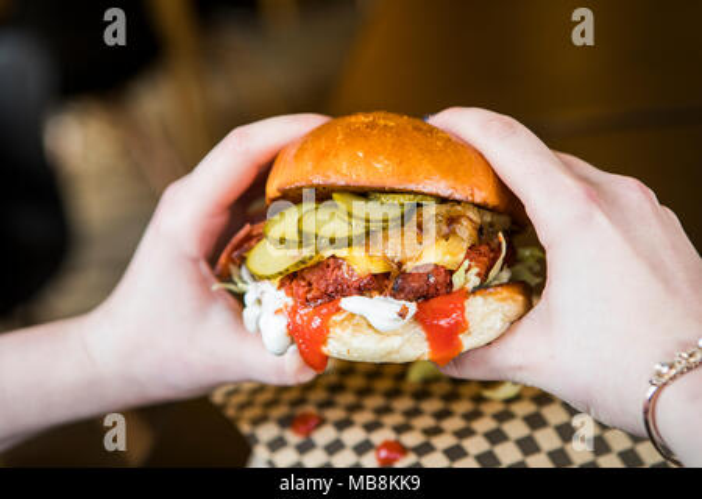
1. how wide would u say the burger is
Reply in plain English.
Just about 134 millimeters.
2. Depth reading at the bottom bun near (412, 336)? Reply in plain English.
It's roughly 423 millimeters from the lens.
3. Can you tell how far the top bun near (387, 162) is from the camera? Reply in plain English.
413 millimeters from the camera.
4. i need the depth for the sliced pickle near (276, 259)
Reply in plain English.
I'd estimate 430 millimeters.
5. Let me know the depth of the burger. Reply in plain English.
Close to 423 millimeters.
